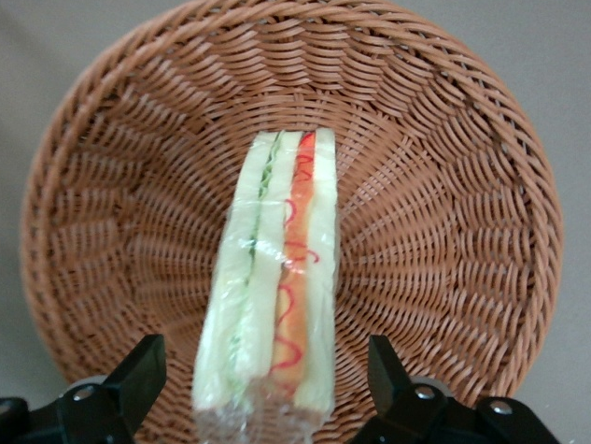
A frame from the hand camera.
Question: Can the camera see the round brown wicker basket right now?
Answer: yes

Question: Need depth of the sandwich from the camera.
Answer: 14.3 centimeters

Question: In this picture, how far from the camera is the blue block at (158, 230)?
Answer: There isn't a blue block in this view.

